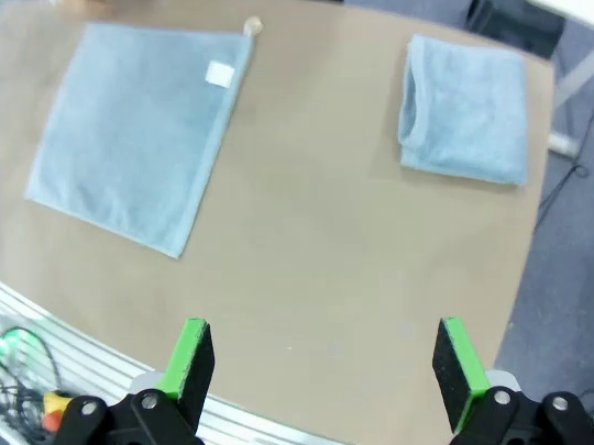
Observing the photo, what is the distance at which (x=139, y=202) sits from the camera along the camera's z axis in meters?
0.564

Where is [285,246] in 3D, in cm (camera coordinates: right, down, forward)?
(-1.5, 3.2, 52.1)

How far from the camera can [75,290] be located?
1.884 ft

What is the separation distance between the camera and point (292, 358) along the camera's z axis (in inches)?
19.98

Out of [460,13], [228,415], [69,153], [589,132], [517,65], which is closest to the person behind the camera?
[517,65]

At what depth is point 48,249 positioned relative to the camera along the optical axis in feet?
1.936

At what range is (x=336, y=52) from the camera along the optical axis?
53.5 cm

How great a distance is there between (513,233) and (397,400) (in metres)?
0.268

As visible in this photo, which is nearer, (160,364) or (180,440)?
(180,440)

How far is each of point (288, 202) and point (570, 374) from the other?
1.393 metres

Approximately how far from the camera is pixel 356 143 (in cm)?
51.8

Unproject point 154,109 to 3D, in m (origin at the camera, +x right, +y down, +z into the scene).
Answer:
(-0.220, -0.174, 0.573)

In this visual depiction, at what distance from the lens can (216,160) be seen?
54.8cm

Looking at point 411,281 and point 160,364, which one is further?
point 160,364

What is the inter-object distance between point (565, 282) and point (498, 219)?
1.082m

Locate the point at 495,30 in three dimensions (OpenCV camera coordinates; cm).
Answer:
(61.4, -60.4, 103.8)

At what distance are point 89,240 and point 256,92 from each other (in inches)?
13.58

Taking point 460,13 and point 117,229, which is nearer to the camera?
point 117,229

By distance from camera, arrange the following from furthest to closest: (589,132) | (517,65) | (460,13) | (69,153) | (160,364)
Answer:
(460,13) > (589,132) > (69,153) > (160,364) > (517,65)

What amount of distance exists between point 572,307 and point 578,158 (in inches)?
22.48

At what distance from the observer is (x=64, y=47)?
628 mm

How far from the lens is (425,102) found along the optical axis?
46.2 centimetres

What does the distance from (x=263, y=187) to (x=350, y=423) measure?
34.1 centimetres
